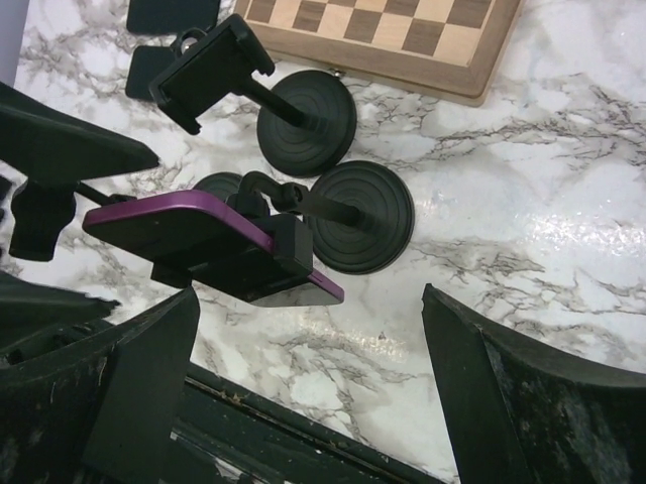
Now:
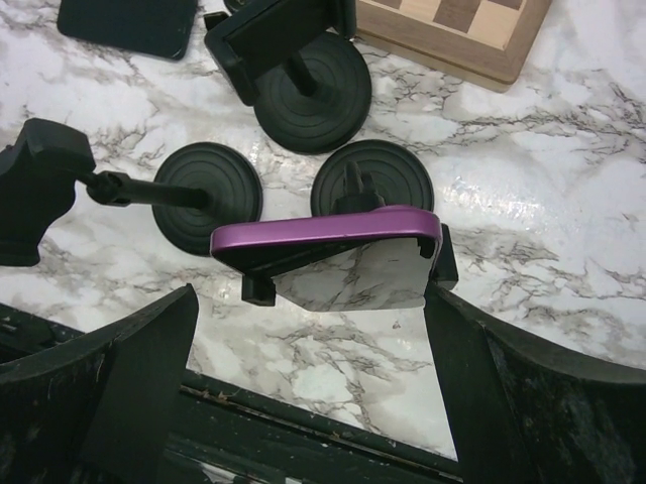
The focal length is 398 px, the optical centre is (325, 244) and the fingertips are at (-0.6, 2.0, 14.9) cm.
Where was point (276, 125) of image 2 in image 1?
[273, 154]
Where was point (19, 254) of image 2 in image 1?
[36, 251]
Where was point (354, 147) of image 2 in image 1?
[339, 168]
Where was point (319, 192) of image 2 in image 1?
[309, 210]
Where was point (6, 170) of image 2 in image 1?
[21, 184]
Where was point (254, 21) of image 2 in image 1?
[182, 70]
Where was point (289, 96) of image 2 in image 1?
[282, 128]
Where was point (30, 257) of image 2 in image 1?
[46, 254]
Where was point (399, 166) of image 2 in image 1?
[376, 183]
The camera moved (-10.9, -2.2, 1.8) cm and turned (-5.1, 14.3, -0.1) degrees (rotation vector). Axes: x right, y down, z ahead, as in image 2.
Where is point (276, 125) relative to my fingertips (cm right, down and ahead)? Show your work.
Same point in image 1: (273, 154)
Lens distortion: small
With the camera's turn undone = (273, 154) rotated by (5.1, -14.3, 0.1) degrees = (164, 108)
Parallax in x = 164 − 276 = -112 px
Pixels from centre = 164 − 325 = -161 px
Depth = (focal length × move right − pixels from centre × move ahead) ÷ parallax = (398 × (-10.9) − (-161) × 1.8) ÷ (-112) = (-4338.2 − (-289.8)) ÷ (-112) = -4048.4 ÷ (-112) = 36.1 cm
Right of the camera = (x − centre x) × depth ÷ focal length = (276 − 325) × 36.1 ÷ 398 = -4.4 cm
Down from the camera = (y − centre y) × depth ÷ focal length = (125 − 244) × 36.1 ÷ 398 = -10.8 cm
From the fingertips = (right, down, depth) − fingertips = (-4.4, -10.8, 36.1) − (-0.6, 2.0, 14.9) = (-3.8, -12.8, 21.2) cm
If I closed now, would that point be between the fingertips? no
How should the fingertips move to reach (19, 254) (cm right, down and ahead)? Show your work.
Same point in image 1: (36, 251)
Lens distortion: small
With the camera's turn undone = (36, 251) rotated by (5.1, -14.3, 0.1) degrees = (-155, 212)
Parallax in x = -155 − 19 = -174 px
Pixels from centre = -155 − 325 = -480 px
Depth = (focal length × move right − pixels from centre × move ahead) ÷ parallax = (398 × (-10.9) − (-480) × 1.8) ÷ (-174) = (-4338.2 − (-864)) ÷ (-174) = -3474.2 ÷ (-174) = 20.0 cm
Right of the camera ≈ -15.6 cm
Down from the camera ≈ 0.5 cm
From the fingertips = (right, down, depth) − fingertips = (-15.6, 0.5, 20.0) − (-0.6, 2.0, 14.9) = (-15.0, -1.5, 5.1) cm
If I closed now, would that point be between the fingertips? no
